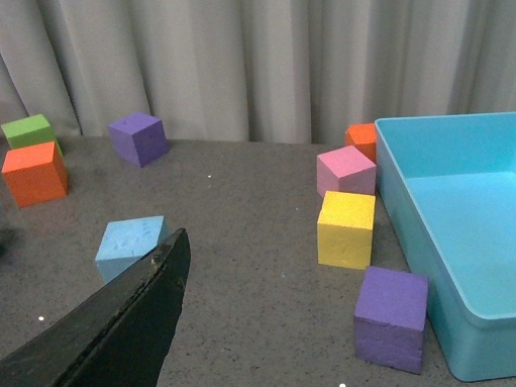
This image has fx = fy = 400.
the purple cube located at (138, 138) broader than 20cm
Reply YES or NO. NO
